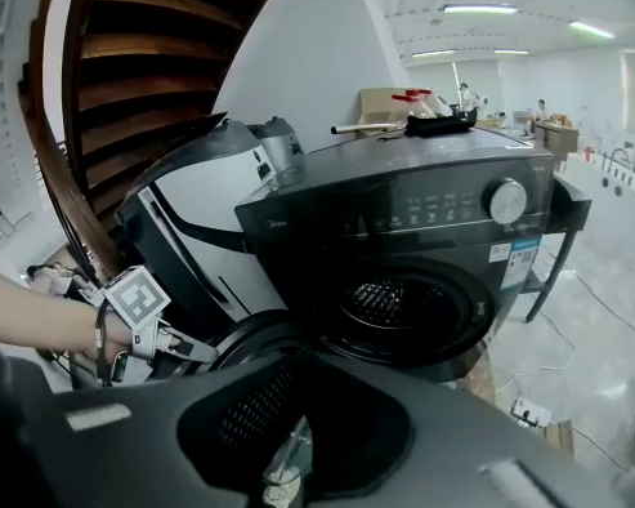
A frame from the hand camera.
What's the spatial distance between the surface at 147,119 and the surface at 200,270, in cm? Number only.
128.6
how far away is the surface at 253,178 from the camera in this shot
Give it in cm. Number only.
65.1
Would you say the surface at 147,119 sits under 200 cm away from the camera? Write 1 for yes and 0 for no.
1
